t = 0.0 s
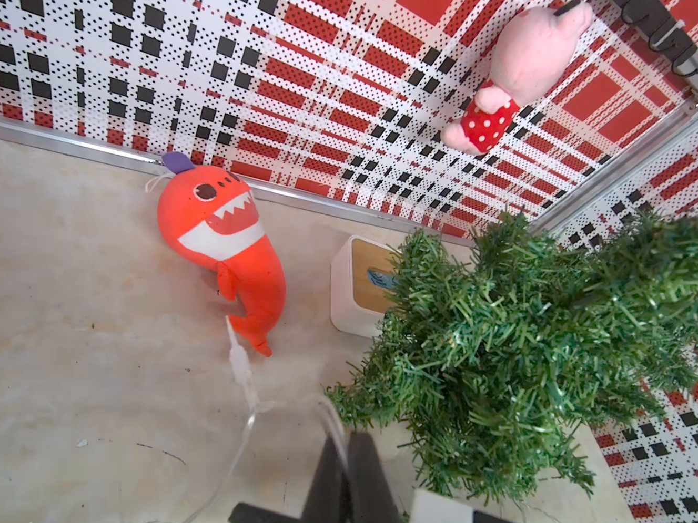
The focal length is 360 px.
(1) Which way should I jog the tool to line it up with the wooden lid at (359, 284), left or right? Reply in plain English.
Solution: Looks like right.
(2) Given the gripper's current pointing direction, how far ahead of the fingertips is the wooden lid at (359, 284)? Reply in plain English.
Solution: Roughly 35.5 centimetres.
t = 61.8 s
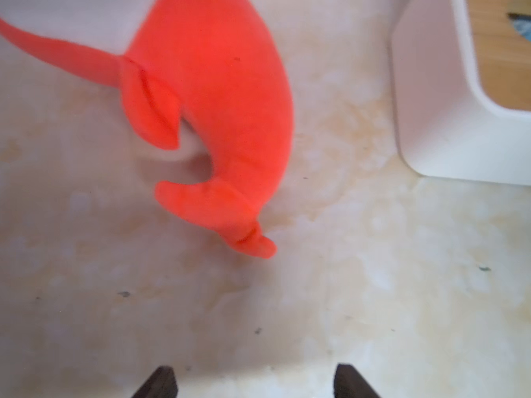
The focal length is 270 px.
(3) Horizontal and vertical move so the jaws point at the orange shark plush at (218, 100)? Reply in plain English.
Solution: Roughly 1.7 centimetres left and 8.3 centimetres up.
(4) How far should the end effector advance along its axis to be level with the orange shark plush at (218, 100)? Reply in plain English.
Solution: Approx. 7.8 centimetres.
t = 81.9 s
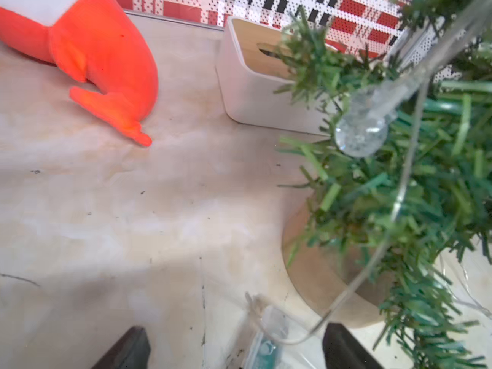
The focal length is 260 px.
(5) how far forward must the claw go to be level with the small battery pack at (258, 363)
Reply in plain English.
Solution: 3.8 centimetres along the approach axis.
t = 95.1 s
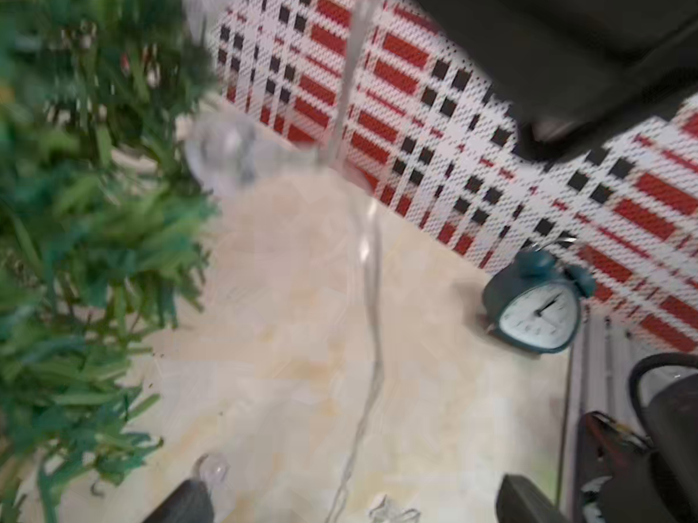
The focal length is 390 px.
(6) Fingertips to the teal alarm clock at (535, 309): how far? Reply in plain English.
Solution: About 35.2 centimetres straight-line.
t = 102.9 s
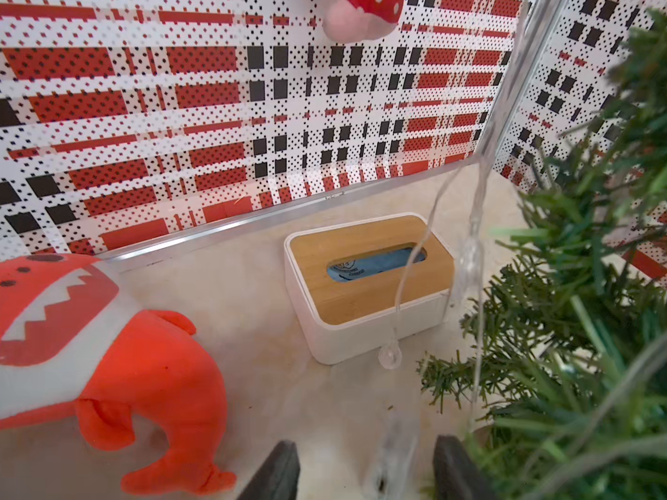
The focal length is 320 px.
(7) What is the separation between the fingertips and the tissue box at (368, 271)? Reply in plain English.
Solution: Around 23.5 centimetres to the tissue box at (368, 271).
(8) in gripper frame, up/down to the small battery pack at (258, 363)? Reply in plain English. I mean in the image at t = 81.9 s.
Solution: 7.7 centimetres down relative to the gripper axis.
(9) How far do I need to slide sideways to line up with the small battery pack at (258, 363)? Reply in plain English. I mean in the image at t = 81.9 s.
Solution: About 1.5 centimetres right.
